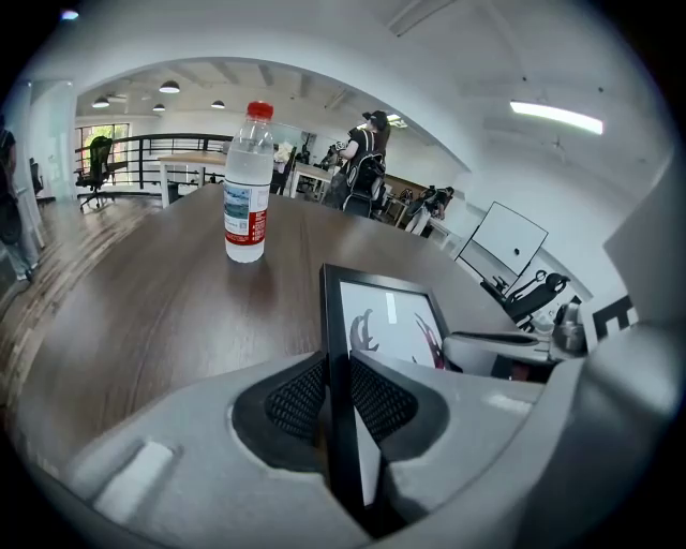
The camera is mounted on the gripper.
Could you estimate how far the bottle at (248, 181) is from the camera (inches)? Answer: Approximately 6.7 inches.
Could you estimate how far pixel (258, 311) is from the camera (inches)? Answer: Approximately 7.4 inches.
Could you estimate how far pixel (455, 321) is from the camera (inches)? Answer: Approximately 12.3 inches.
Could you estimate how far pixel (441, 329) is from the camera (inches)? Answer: Approximately 6.1 inches.
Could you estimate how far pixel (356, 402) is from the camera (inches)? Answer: Approximately 3.7 inches.
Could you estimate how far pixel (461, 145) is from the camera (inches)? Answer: Approximately 86.8 inches.
